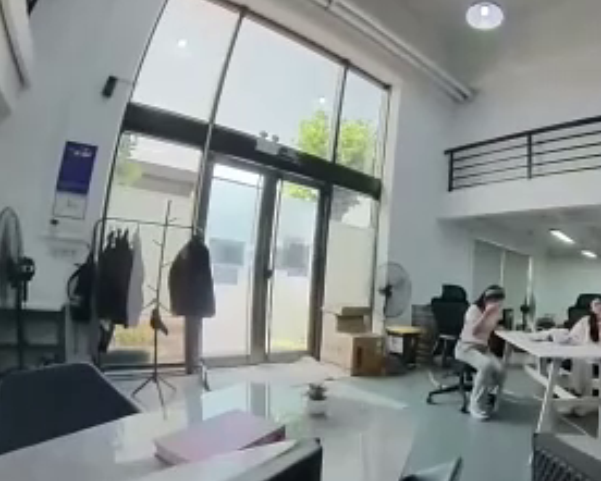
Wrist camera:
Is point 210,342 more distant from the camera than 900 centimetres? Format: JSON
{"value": false}
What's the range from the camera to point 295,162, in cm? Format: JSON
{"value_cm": 433.5}
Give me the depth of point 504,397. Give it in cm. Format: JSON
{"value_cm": 259.8}
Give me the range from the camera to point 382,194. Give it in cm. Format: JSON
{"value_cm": 489.8}
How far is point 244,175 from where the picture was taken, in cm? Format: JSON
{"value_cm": 409.5}
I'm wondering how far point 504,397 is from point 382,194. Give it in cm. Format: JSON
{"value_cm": 333.7}
